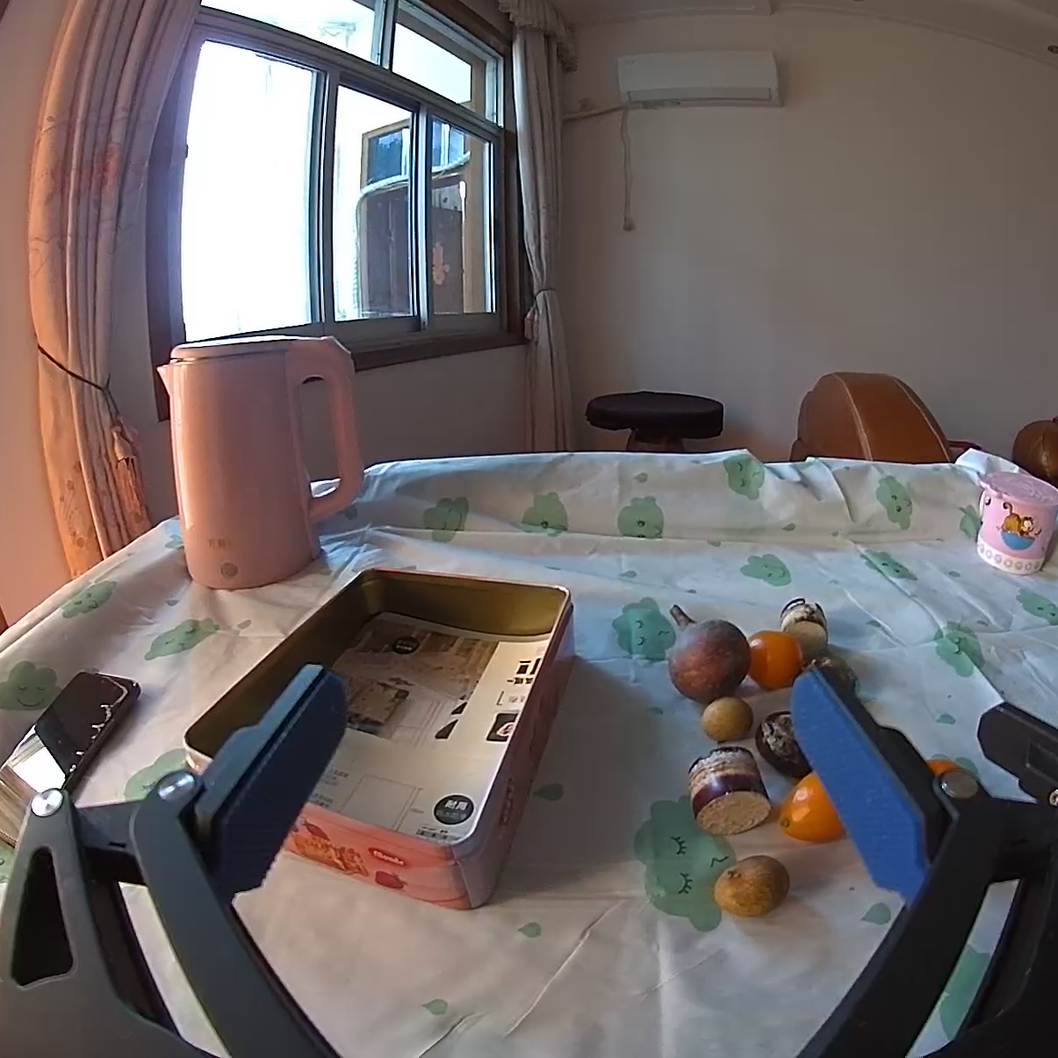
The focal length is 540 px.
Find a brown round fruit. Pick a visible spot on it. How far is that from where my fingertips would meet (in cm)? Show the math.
Where the fingertips would meet: at (566, 657), depth ≈ 13.1 cm
Brown round fruit: at (708, 659), depth ≈ 27.6 cm
Ahead = object depth − fingertip depth = 27.6 − 13.1 = 14.5 cm
Right of the fingertips ≈ 7.6 cm
Down from the fingertips ≈ 4.2 cm
Total distance = √(ahead² + right² + down²) = √(14.5² + 7.6² + 4.2²) = 16.9 cm
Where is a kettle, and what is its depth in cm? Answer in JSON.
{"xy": [254, 479], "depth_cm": 40.8}
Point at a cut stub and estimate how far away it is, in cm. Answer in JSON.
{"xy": [728, 791], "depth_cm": 19.5}
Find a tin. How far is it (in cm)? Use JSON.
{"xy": [495, 831], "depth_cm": 18.3}
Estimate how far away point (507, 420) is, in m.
2.382
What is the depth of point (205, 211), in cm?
94.1
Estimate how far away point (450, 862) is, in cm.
15.7
